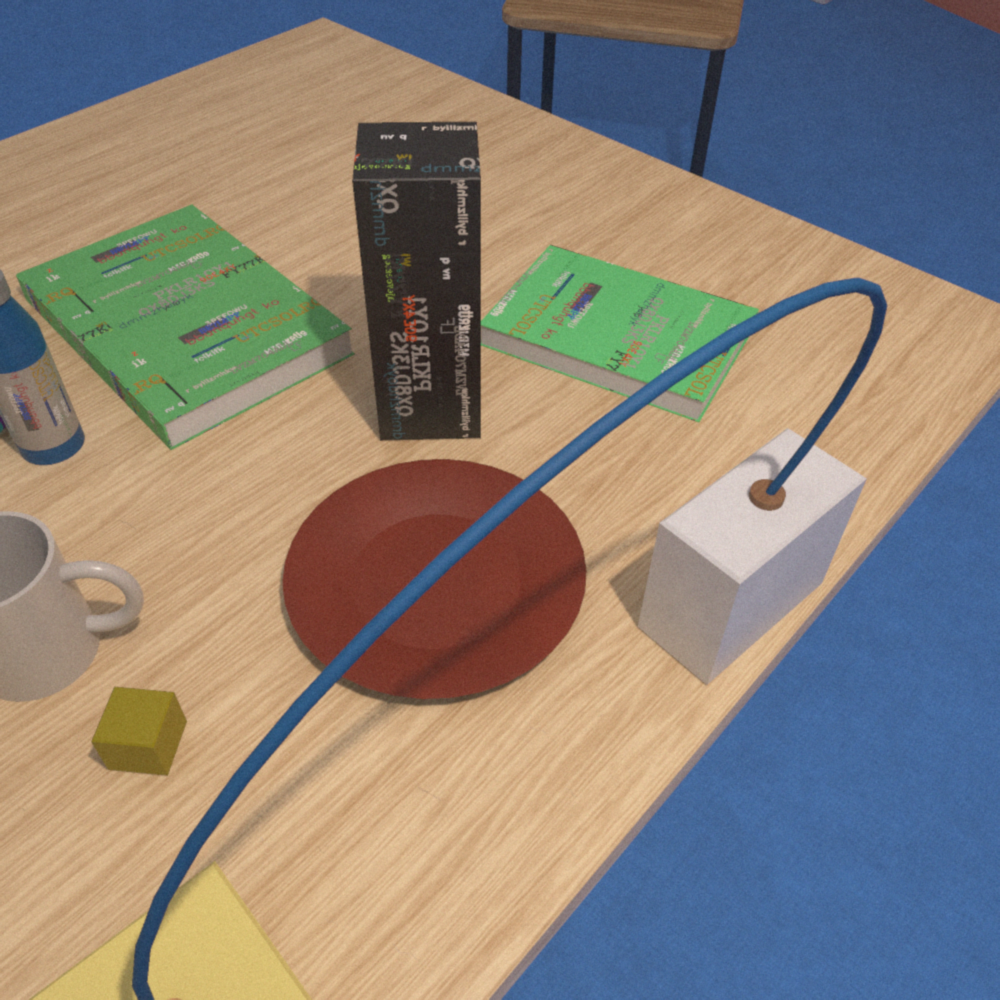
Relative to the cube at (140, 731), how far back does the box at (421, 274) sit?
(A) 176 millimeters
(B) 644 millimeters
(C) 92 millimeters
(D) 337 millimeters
C
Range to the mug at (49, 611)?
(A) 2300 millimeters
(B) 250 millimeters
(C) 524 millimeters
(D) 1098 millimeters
C
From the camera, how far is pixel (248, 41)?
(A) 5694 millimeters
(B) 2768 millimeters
B
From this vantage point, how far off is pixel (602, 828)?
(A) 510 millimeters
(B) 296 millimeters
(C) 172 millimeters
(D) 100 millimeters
A
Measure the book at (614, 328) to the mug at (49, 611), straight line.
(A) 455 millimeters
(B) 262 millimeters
A
